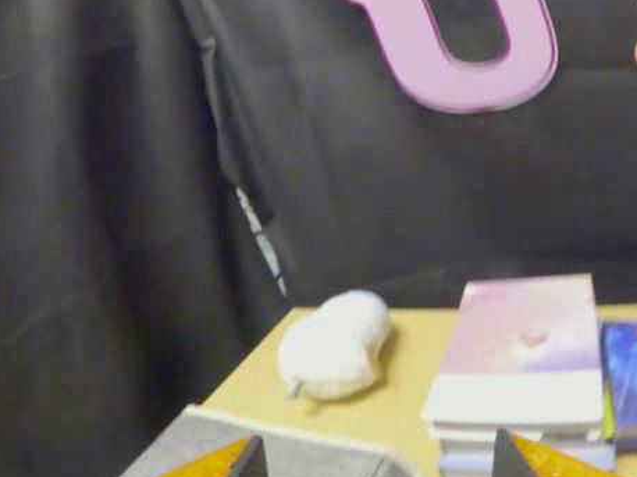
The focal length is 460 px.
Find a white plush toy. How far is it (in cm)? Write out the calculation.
Pixel: (333, 342)
Opposite edges: (279, 367), (388, 330)
Apparent span = √((388 − 279)² + (367 − 330)²) = 115 px
True span ≈ 15.6 cm
Distance from the camera = focal length × true span / apparent span = 460 × 15.6 / 115 = 62.4 cm
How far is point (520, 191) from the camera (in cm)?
77.3
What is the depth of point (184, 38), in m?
0.79
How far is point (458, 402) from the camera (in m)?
0.39
